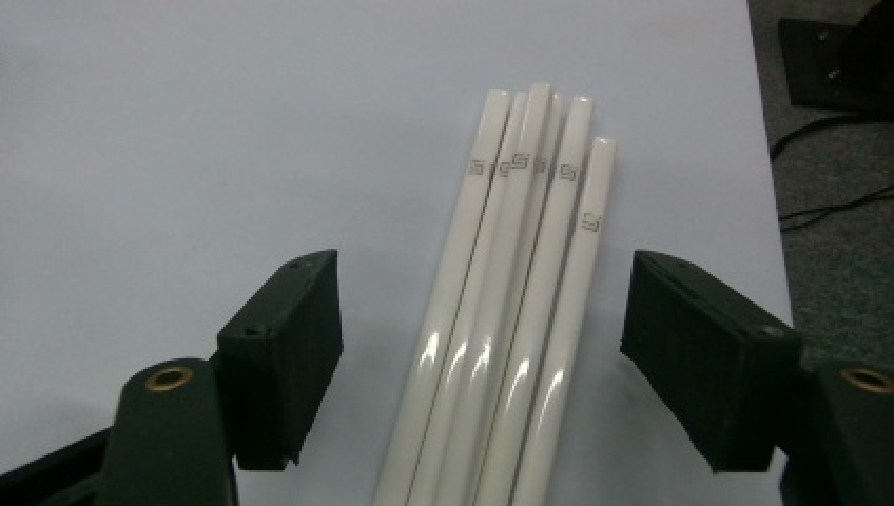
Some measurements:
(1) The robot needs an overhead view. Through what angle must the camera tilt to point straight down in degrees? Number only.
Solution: 28
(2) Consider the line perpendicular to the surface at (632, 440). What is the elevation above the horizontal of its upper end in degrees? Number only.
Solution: 90
